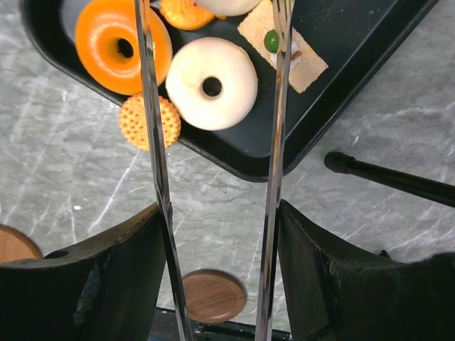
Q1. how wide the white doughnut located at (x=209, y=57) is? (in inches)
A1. That'd be about 2.6 in.

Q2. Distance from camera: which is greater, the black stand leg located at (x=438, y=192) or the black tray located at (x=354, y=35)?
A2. It would be the black tray.

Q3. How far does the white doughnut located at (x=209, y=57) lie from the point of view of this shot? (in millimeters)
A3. Around 202 mm.

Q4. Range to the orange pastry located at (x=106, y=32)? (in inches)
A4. Looks like 7.6 in.

